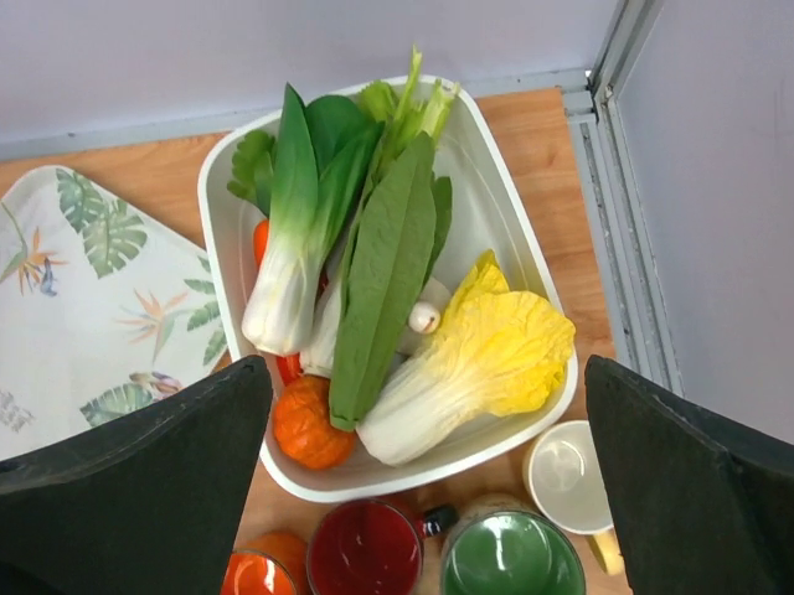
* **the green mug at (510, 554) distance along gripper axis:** 2.0cm
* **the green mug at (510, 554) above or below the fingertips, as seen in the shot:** below
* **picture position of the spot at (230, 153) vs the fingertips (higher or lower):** higher
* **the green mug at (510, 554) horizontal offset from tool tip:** 6.5cm right
